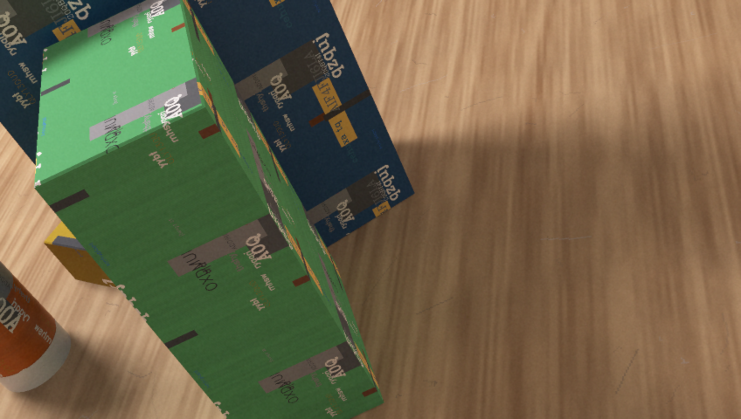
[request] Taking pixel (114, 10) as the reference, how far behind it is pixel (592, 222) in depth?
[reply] 0.062 m
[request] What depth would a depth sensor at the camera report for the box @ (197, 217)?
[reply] 0.312 m
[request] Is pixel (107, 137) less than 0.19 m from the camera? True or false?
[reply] False
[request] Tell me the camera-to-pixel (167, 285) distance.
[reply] 0.328 m
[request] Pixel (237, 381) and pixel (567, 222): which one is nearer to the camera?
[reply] Pixel (237, 381)
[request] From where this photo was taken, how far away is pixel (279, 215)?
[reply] 0.342 m
